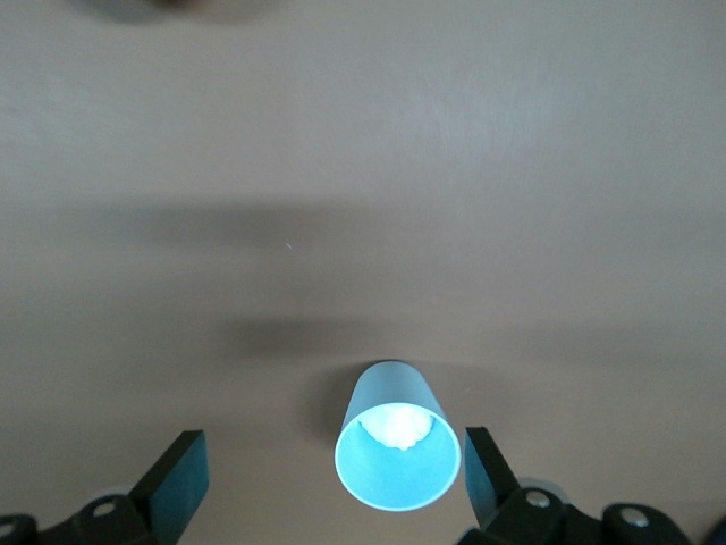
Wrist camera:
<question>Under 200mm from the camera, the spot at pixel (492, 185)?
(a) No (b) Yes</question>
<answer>a</answer>
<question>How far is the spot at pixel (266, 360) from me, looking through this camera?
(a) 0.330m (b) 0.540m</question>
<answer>a</answer>
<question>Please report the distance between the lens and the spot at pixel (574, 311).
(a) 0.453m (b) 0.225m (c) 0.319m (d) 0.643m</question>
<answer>c</answer>
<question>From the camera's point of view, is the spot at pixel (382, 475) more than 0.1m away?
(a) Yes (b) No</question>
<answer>a</answer>
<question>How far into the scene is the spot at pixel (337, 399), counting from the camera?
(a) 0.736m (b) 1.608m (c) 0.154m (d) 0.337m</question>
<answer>d</answer>
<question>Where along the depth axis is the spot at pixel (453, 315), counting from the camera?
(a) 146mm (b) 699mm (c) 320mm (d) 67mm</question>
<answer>c</answer>
